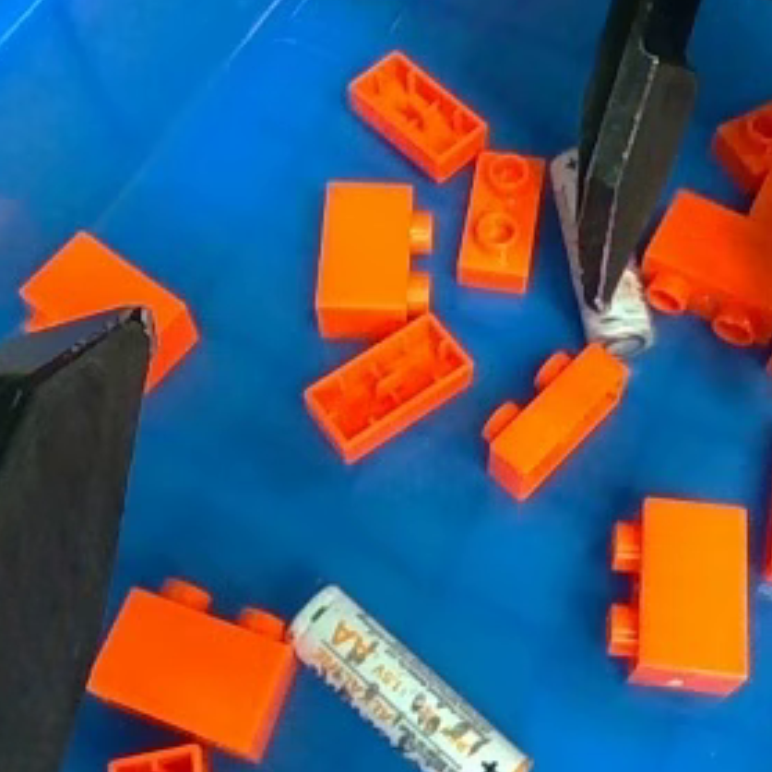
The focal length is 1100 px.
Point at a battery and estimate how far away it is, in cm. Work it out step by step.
Pixel: (347, 646)
Endpoints: (382, 731), (432, 676)
Span in the image = sqrt((432 - 382)^2 + (731 - 676)^2) = 74 px
True span ≈ 1.2 cm
Depth = focal length * true span / span in the image = 1100 * 1.2 / 74 = 17.8 cm
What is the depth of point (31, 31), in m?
0.198
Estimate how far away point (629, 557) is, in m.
0.189
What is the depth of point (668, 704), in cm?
18.4
